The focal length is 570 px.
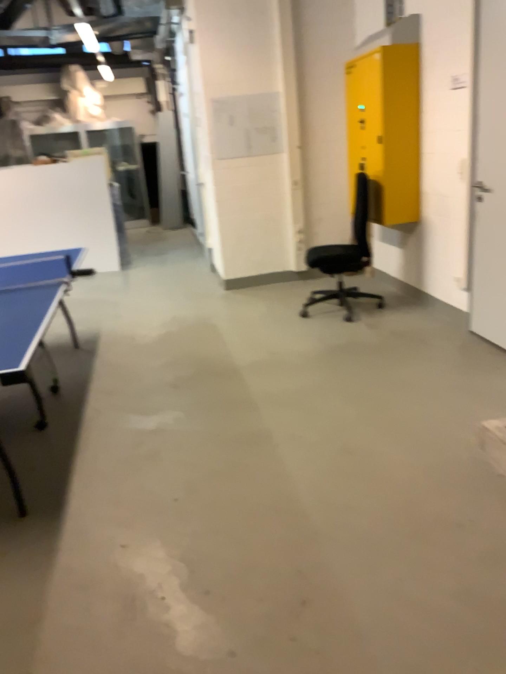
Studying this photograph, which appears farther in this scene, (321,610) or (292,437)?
(292,437)

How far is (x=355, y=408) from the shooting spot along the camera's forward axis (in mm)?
3086

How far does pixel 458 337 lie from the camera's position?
3.92 meters

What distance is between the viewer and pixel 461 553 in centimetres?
197

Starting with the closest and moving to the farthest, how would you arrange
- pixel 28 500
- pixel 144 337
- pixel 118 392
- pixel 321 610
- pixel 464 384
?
pixel 321 610 → pixel 28 500 → pixel 464 384 → pixel 118 392 → pixel 144 337

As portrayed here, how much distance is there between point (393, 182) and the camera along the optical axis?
14.5 feet

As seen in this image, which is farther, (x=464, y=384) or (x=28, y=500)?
(x=464, y=384)

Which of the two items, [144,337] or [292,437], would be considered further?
[144,337]

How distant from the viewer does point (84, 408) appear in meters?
3.37

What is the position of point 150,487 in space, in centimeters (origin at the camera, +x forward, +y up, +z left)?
(254, -71, 46)

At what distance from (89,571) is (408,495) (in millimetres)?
1275

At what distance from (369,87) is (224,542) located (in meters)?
3.57

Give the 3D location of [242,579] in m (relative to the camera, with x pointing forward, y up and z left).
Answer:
(1.95, -0.86, 0.03)

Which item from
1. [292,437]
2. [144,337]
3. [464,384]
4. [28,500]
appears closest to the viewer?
[28,500]

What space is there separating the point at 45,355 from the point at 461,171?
3064 millimetres

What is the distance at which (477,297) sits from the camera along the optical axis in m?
3.72

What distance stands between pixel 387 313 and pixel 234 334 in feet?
4.05

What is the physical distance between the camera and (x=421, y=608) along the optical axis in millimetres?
1764

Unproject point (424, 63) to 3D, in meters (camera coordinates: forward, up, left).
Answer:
(4.13, 1.95, -1.26)

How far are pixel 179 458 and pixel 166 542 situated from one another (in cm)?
62

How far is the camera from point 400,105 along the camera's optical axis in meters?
4.24

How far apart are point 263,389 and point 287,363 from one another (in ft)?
1.36

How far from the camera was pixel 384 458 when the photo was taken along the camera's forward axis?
102 inches
